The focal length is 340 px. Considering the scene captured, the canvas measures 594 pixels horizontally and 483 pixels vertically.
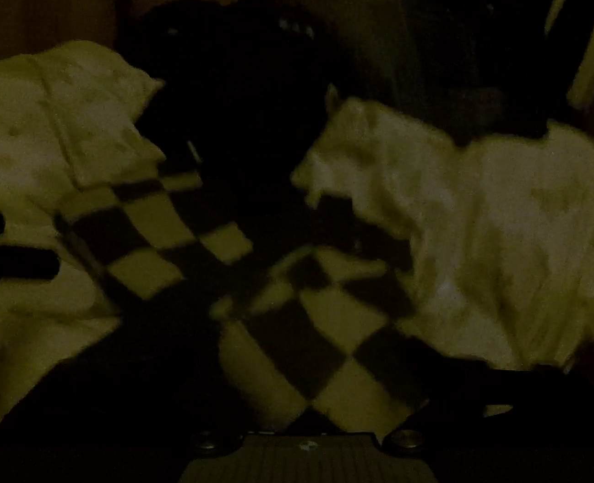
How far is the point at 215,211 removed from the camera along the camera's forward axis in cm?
30.9

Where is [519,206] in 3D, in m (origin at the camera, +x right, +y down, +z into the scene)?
(0.271, -0.046, 0.354)

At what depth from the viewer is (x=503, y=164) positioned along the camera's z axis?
0.500 metres

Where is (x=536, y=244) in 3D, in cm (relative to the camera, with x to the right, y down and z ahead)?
(26.4, 0.0, 31.2)

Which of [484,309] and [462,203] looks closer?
[484,309]

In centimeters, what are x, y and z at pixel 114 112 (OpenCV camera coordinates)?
(-20.1, -14.4, 32.1)

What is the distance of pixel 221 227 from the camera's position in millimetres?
297

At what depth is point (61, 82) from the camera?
0.290 metres

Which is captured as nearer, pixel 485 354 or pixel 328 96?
pixel 485 354

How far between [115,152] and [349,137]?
27.5 centimetres

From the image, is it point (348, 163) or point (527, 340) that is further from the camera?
point (348, 163)

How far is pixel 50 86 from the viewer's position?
27.9 centimetres

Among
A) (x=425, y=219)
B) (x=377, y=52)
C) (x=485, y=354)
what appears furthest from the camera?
(x=377, y=52)

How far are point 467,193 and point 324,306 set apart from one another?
0.760ft

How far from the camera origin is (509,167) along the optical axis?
1.614 ft

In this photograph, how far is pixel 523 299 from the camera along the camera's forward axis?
28.5cm

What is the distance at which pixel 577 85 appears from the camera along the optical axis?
112.2 cm

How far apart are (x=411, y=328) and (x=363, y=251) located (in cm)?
9.0

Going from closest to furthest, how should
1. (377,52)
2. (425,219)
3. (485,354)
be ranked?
1. (485,354)
2. (425,219)
3. (377,52)

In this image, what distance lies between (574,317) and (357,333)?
0.261 meters

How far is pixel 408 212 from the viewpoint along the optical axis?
35.2 centimetres

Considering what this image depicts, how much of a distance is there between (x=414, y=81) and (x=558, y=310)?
0.437 meters

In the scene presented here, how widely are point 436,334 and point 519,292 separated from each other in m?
0.116
